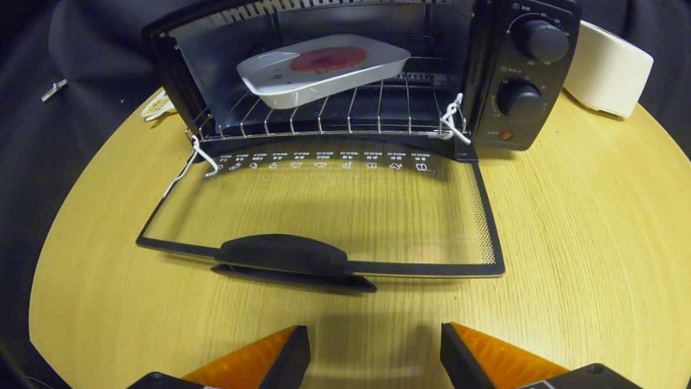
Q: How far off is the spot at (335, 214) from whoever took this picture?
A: 9 inches
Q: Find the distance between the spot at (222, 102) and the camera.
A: 10 inches
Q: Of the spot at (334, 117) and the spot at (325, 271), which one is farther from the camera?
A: the spot at (334, 117)
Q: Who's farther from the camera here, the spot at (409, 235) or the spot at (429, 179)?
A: the spot at (429, 179)
